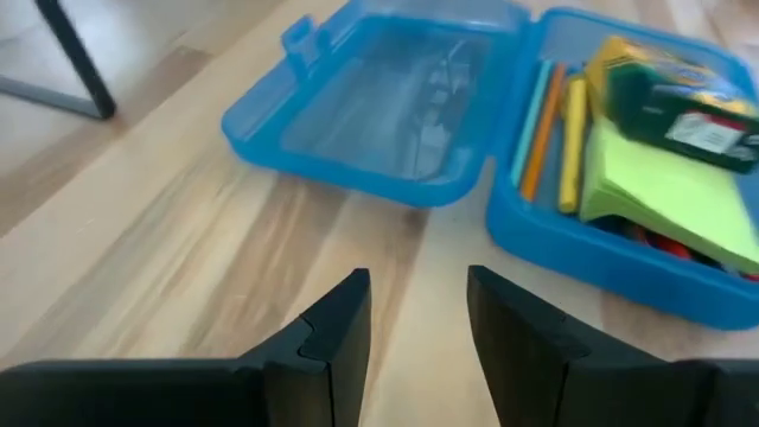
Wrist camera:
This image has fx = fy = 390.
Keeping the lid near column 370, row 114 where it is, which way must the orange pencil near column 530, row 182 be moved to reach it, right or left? left
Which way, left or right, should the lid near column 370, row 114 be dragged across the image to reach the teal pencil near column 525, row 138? right
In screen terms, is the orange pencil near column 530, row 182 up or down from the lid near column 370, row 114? down
